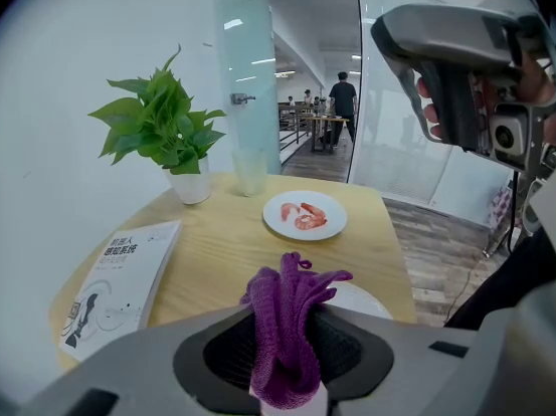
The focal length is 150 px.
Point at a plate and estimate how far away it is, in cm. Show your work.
Position in the image: (319, 201)
Endpoints: (263, 216), (346, 216)
Size in pixels = 346 − 263 = 83 px
Actual size ≈ 14.8 cm
Distance = focal length × actual size / size in pixels = 150 × 14.8 / 83 = 26.7 cm
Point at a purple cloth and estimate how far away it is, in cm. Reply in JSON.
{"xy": [284, 334], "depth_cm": 8.3}
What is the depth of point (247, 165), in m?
0.290
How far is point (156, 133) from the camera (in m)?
0.172
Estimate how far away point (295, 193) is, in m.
0.322
